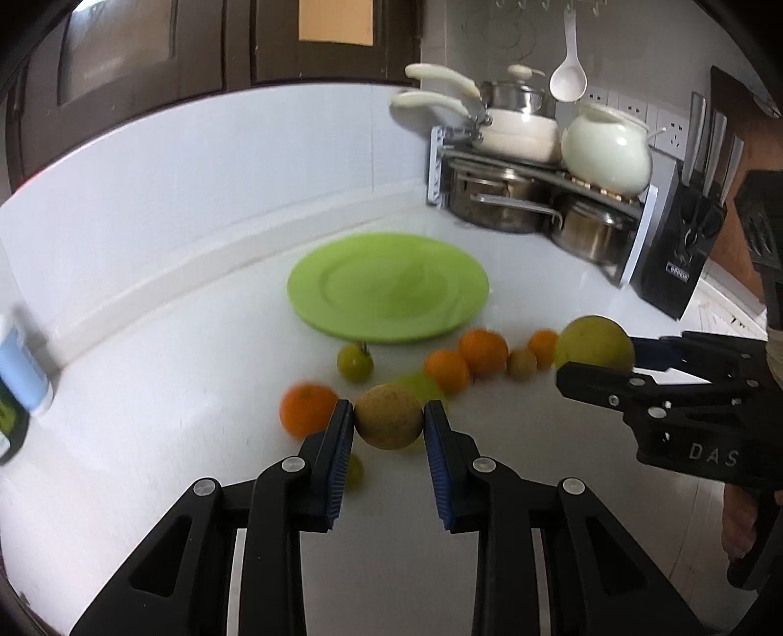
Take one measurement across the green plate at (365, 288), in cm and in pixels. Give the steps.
Actual span ~ 21.5 cm
Edges: (287, 288), (488, 288)
Span in the image = 488 - 287 = 201 px
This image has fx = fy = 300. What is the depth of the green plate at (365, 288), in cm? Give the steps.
Depth = focal length * actual span / span in the image = 300 * 21.5 / 201 = 32.1 cm
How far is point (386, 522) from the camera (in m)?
0.15
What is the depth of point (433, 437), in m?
0.10
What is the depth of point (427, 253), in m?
0.38
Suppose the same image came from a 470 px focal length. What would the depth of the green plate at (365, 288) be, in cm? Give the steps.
Depth = focal length * actual span / span in the image = 470 * 21.5 / 201 = 50.3 cm
